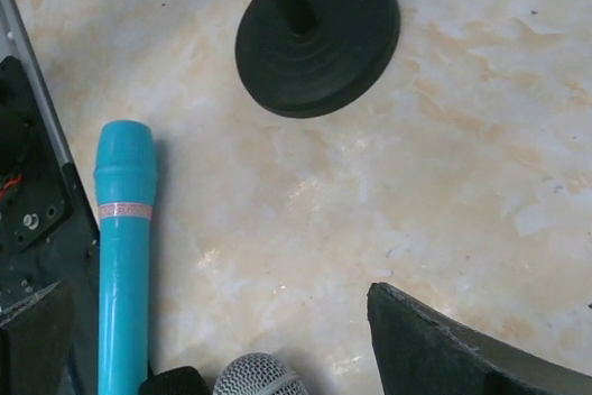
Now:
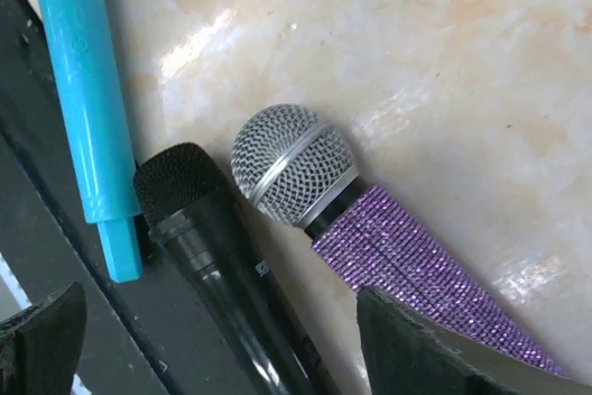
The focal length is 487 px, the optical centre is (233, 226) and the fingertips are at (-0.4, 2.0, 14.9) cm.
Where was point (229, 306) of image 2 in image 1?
out of view
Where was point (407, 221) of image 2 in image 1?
out of view
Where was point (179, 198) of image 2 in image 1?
out of view
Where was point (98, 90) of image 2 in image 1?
[128, 309]
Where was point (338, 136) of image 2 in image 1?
[301, 387]
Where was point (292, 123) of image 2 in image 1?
[265, 371]
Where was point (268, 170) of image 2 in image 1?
out of view
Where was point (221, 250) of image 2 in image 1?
out of view
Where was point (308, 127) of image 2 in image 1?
[278, 376]
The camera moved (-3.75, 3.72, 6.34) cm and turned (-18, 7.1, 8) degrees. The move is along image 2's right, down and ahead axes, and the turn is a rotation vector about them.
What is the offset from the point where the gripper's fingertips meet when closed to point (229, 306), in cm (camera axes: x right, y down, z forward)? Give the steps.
In image 1: out of view, so can't triangulate
Depth ~ 23.3 cm
Right of the camera = (x - centre x) * depth / focal length = (229 - 233) * 23.3 / 487 = -0.2 cm
Down from the camera = (y - centre y) * depth / focal length = (306 - 226) * 23.3 / 487 = 3.8 cm
From the fingertips = (right, down, depth) - fingertips = (-0.2, 3.8, 23.3) - (-0.4, 2.0, 14.9) = (0.2, 1.8, 8.4) cm
Between the fingers? no
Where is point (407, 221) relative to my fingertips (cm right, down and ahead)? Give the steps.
In image 1: out of view, so can't triangulate
Depth ~ 20.1 cm
Right of the camera = (x - centre x) * depth / focal length = (407 - 233) * 20.1 / 487 = 7.2 cm
Down from the camera = (y - centre y) * depth / focal length = (221 - 226) * 20.1 / 487 = -0.2 cm
From the fingertips = (right, down, depth) - fingertips = (7.2, -0.2, 20.1) - (-0.4, 2.0, 14.9) = (7.6, -2.2, 5.2) cm
Between the fingers? no
